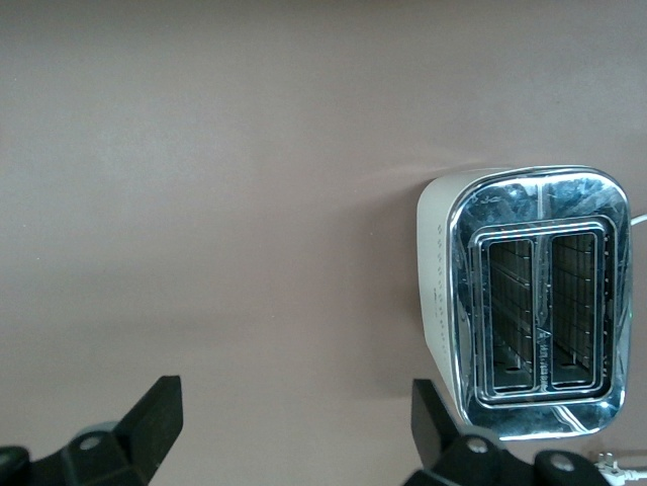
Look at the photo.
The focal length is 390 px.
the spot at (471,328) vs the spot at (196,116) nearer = the spot at (471,328)
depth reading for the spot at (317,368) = 551mm
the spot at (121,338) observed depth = 558mm
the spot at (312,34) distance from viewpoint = 475mm
